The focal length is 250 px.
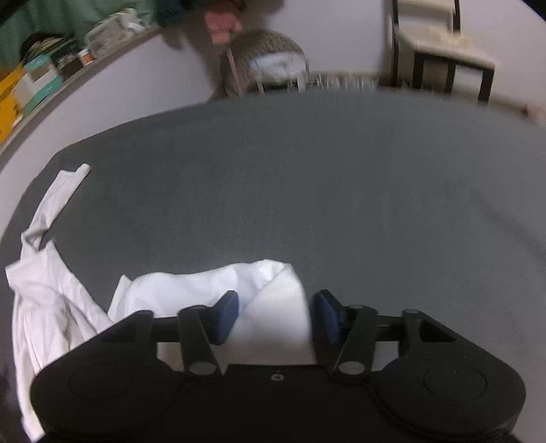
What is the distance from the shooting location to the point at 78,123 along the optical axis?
0.566m

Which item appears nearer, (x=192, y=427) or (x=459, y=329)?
(x=192, y=427)

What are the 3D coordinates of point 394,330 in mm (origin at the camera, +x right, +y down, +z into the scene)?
(43, 35, 82)

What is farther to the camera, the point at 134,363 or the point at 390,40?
the point at 390,40

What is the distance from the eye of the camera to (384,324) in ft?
0.275

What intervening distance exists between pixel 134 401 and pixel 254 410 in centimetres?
2.7

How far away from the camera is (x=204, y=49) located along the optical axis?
1.133m

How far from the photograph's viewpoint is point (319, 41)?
1.130m

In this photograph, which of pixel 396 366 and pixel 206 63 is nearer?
pixel 396 366

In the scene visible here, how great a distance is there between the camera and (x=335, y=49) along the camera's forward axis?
115.7cm

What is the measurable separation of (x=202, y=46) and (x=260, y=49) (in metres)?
0.338

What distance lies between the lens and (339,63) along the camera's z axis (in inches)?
48.53

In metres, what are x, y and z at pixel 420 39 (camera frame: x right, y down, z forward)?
(0.657, -0.907, 0.762)

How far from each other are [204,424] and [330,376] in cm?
3.2

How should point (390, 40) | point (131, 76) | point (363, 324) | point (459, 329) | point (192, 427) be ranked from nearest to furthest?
point (192, 427) < point (363, 324) < point (459, 329) < point (131, 76) < point (390, 40)

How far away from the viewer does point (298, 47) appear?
3.843 ft

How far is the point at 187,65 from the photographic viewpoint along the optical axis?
1079 millimetres

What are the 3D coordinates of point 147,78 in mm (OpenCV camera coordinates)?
(-563, -682, 831)

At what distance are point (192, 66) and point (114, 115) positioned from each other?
26.05 inches

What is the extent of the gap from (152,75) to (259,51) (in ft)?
2.085

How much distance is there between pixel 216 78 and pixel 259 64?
1.227 ft

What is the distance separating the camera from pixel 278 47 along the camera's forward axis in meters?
1.161

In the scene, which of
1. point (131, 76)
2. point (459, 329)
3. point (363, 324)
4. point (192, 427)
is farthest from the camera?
point (131, 76)
